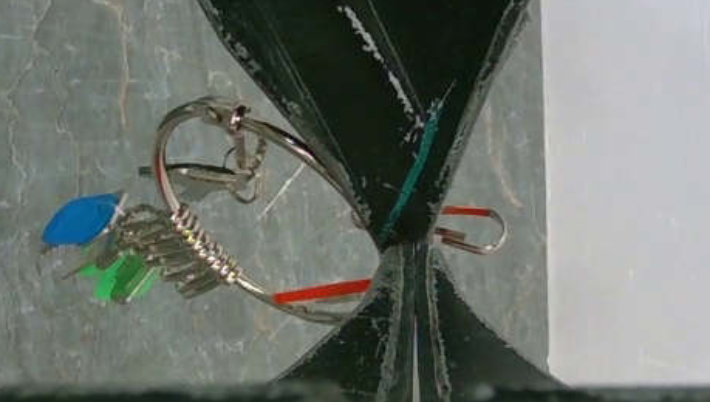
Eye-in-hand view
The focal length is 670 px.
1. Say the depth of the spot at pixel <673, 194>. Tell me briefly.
The spot at pixel <673, 194> sits about 69.2 centimeters away.
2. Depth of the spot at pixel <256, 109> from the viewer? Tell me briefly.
Around 51.6 centimeters.
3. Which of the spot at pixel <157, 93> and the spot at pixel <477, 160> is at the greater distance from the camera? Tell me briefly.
I'd go with the spot at pixel <477, 160>.
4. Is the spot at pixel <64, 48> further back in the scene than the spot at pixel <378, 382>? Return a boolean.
true
